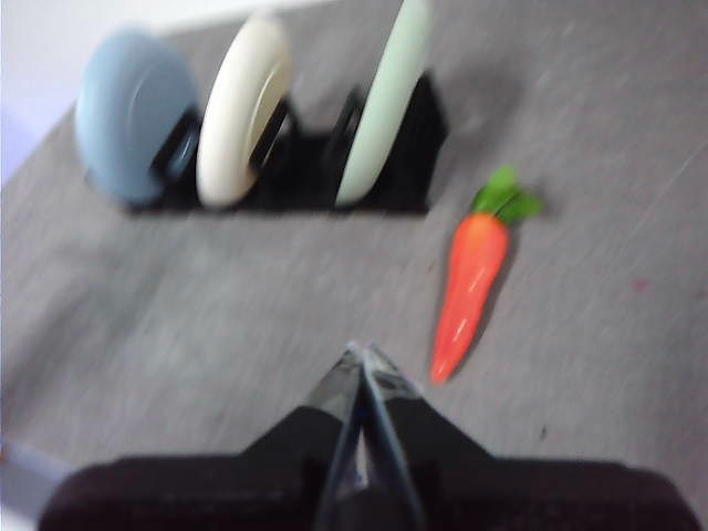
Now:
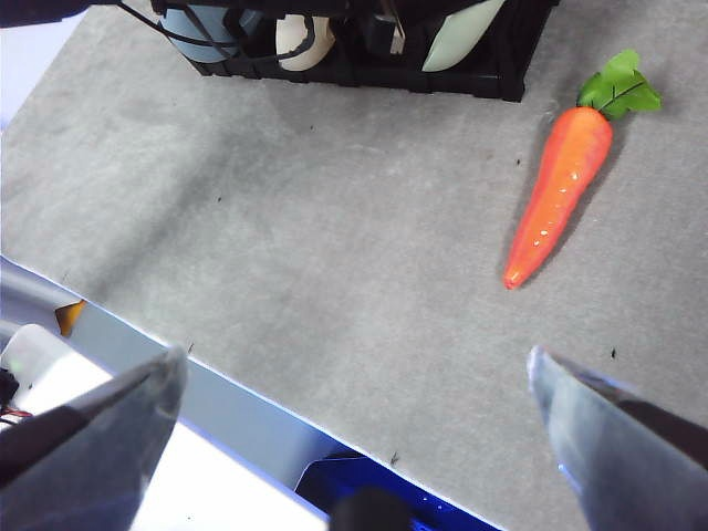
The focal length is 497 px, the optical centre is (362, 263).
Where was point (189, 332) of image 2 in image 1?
hidden
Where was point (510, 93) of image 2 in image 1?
[417, 209]
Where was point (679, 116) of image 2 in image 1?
[561, 216]
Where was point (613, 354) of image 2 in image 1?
[544, 432]
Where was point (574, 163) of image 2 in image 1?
[478, 261]
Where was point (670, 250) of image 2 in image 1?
[575, 330]
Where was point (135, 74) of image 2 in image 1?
[63, 220]
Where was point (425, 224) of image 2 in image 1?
[353, 331]
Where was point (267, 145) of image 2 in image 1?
[196, 273]
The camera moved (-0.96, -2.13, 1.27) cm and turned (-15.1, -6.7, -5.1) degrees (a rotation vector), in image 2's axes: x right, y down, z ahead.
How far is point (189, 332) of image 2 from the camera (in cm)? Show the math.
In image 1: hidden, so can't triangulate
Depth by eye ≈ 47.2 cm
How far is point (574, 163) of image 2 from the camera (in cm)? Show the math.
In image 1: (478, 261)
Lens distortion: small
Without the rotation = (478, 261) rotated by (15.1, 6.7, 5.1) degrees = (553, 138)
Parallax in y = 138 - 163 = -25 px
Pixels from centre = 138 - 263 = -125 px
Depth = (focal length · move down - pixels from centre · move ahead) / parallax = (497 · (-2.13) - (-125) · 1.27) / (-25) = (-1058.61 - (-158.75)) / (-25) = -899.86 / (-25) = 36.0 cm
